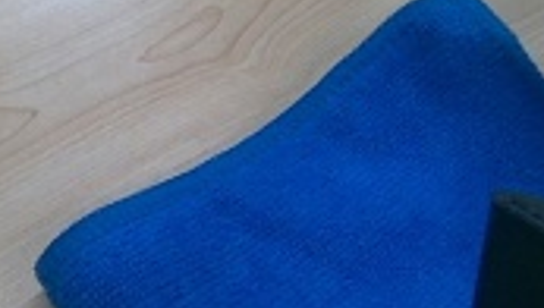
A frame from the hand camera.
Please report the distance between the lens and the spot at pixel (73, 183).
18.0cm
Give me the range from the camera to the spot at pixel (463, 199).
19.7cm
How far off is the spot at pixel (240, 168) from whoever took this picture?
18.2cm
